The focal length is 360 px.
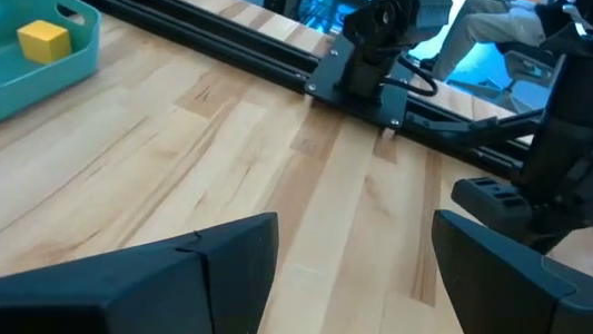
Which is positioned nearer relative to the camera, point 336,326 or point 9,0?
point 336,326

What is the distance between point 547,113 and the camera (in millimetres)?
274

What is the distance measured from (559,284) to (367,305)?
0.791 ft

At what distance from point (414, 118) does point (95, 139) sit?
0.35 meters

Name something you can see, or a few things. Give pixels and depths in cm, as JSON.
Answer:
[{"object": "teal bin", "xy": [29, 91], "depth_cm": 32.7}]

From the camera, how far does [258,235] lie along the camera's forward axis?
0.290ft

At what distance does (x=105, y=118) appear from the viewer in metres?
0.36

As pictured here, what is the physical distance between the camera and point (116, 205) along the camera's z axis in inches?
11.61

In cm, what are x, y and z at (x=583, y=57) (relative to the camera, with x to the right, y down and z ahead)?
(20.7, -7.9, 24.3)

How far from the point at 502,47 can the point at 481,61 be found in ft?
1.26

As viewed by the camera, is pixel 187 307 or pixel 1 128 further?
pixel 1 128

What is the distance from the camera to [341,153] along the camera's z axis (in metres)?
0.40

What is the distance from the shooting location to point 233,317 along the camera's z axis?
2.81 inches

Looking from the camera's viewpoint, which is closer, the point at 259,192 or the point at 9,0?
the point at 259,192

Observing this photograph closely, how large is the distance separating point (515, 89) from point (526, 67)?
0.28 meters

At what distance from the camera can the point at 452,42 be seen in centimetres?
194.9

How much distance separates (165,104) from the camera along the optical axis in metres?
0.39

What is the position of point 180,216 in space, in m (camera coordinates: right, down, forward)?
(-0.094, 0.040, 0.301)
